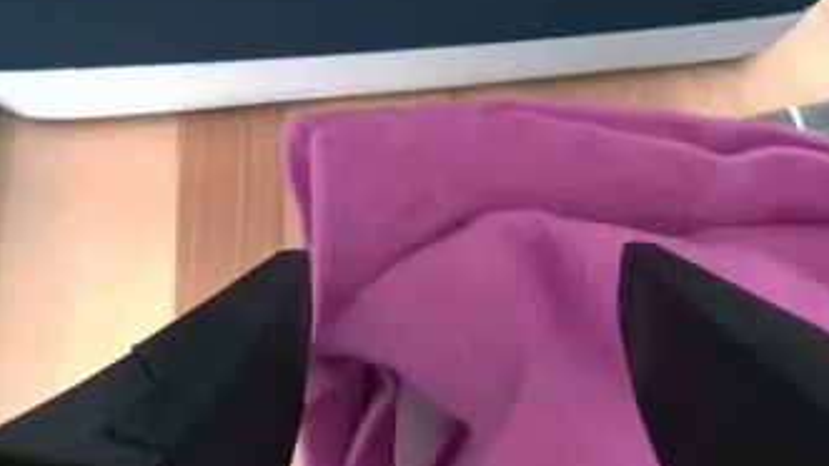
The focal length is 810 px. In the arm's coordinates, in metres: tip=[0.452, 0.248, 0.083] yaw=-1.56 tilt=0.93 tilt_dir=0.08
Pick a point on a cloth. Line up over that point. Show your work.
Cloth: pixel (559, 339)
Where the gripper would land: (481, 397)
Error right in the image: about 0.016 m
Error up in the image: about 0.011 m
Image right, in the arm's axes = (cos(yaw), sin(yaw)) = (cos(-1.56), sin(-1.56)) = (0.011, -1.000)
Image up, in the arm's axes = (-sin(yaw), cos(yaw)) = (1.000, 0.011)
Move = error right * image right + error up * image up = 0.016 * (0.011, -1.000) + 0.011 * (1.000, 0.011) = (0.011, -0.016) m
New position = tip + move = (0.452, 0.248) + (0.011, -0.016) = (0.463, 0.232) m
Length of the move = sqrt(0.011^2 + (-0.016)^2) = 0.019 m
Lined up to begin with (within 0.02 m)? 0.019 < 0.02, so yes
